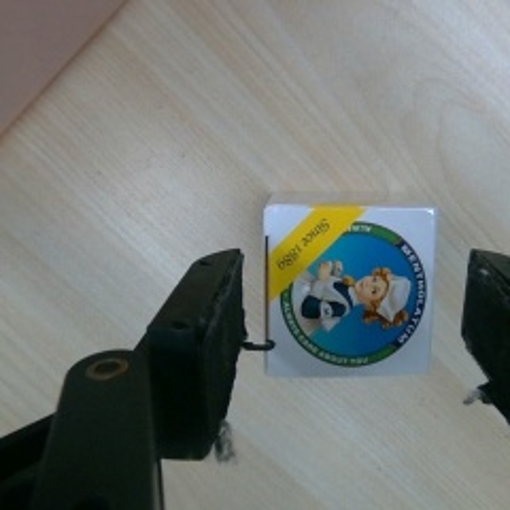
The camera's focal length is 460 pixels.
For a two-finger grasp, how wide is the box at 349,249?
43 mm

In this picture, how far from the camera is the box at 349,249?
116 mm

